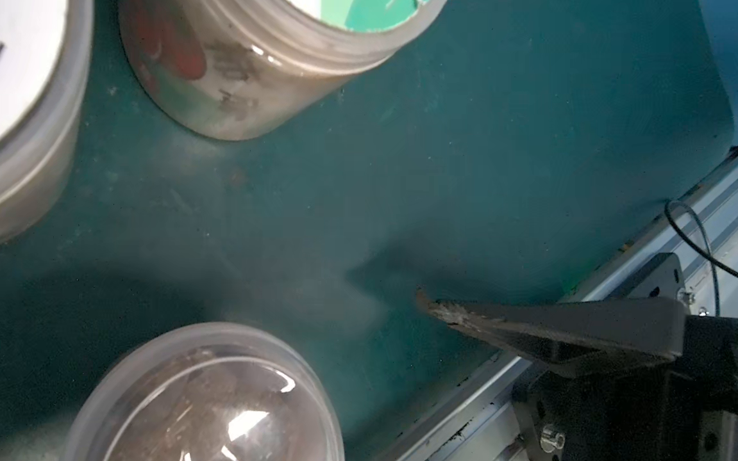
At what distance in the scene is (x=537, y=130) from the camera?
303mm

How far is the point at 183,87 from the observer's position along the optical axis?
0.446 ft

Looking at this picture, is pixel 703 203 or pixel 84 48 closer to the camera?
pixel 84 48

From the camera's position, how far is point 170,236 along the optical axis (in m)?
0.156

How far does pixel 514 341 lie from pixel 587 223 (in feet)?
0.546

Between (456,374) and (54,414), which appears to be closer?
(54,414)

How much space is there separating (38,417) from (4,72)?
4.63 inches

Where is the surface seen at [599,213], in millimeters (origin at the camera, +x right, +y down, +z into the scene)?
(155, -11, 344)

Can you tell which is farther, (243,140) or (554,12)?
(554,12)

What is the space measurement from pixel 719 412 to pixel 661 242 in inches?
9.45

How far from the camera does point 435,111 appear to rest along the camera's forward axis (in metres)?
0.249

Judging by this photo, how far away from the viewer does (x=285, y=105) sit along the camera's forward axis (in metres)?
0.140

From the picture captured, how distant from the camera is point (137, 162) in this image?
149mm

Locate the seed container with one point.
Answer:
(200, 459)

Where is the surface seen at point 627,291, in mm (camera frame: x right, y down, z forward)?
(170, 39, 339)

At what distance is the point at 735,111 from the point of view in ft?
1.595

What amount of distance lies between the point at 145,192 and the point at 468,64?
195mm

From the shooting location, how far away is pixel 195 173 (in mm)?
163
